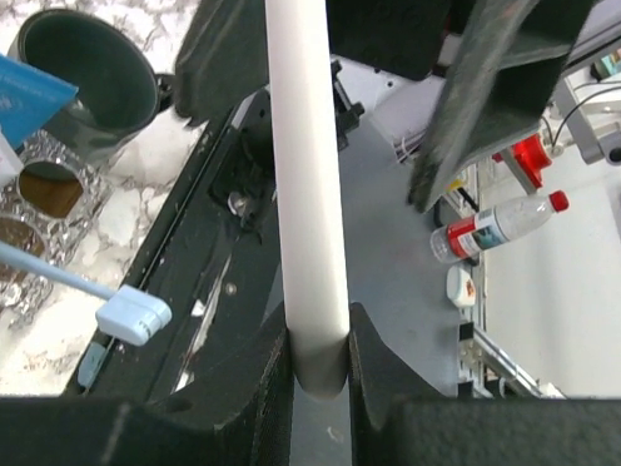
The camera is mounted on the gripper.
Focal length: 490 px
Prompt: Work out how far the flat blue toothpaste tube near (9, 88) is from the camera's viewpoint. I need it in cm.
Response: About 23.0 centimetres.

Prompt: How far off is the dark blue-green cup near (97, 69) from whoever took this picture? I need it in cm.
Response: About 38.0 centimetres.

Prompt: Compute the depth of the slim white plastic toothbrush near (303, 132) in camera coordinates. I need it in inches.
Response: About 4.4 inches.

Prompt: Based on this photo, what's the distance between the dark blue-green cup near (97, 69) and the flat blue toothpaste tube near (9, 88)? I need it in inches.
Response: About 6.4 inches.

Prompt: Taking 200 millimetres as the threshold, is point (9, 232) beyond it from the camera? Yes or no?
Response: Yes.

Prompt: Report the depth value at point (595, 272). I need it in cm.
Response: About 232.4 centimetres.

